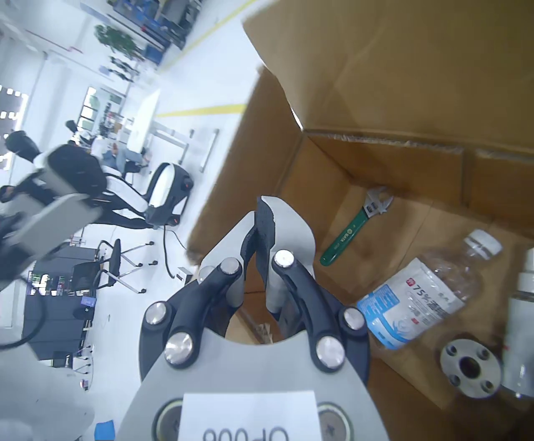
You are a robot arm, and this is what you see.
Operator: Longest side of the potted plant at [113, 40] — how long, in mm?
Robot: 1038
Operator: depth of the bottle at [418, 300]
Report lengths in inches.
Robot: 7.5
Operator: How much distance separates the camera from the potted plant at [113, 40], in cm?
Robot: 411.2
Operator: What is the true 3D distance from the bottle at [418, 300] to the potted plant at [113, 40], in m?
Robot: 6.483
